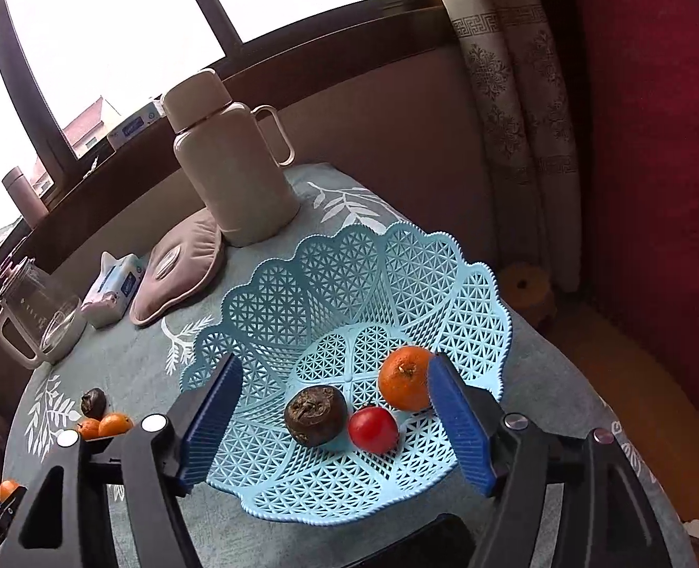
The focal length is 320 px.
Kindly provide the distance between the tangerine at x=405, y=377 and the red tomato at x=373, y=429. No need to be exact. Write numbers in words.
Three centimetres
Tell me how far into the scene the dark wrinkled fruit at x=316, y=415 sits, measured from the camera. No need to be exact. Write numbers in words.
Eighteen centimetres
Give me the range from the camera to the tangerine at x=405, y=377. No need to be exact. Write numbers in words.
Seventeen centimetres
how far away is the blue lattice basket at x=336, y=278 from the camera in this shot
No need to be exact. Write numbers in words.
Twenty-seven centimetres
